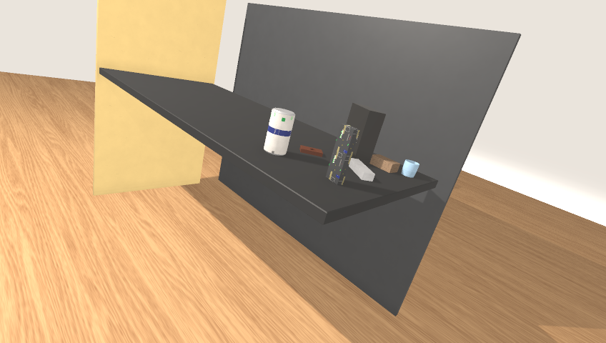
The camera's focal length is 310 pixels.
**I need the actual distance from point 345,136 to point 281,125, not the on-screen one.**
189 mm.

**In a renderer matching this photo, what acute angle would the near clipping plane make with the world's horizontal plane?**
71 deg.

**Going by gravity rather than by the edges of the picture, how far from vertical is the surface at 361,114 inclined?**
0 deg.

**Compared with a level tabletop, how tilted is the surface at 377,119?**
90 deg.

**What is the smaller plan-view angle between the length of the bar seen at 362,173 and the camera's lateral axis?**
78 deg.

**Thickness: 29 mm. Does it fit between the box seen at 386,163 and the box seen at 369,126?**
No.

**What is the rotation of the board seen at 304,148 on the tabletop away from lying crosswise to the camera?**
4 deg.

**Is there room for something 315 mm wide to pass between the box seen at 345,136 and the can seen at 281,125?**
No.

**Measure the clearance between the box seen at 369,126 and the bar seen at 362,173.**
19 mm.

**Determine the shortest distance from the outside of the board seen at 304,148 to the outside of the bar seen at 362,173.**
80 mm.

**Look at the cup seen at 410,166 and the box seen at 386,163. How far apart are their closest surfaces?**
12 mm.

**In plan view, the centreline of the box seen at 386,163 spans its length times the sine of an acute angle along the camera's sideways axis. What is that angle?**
47 deg.

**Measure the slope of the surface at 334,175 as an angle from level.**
90 deg.

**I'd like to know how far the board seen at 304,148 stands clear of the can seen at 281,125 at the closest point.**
64 mm.

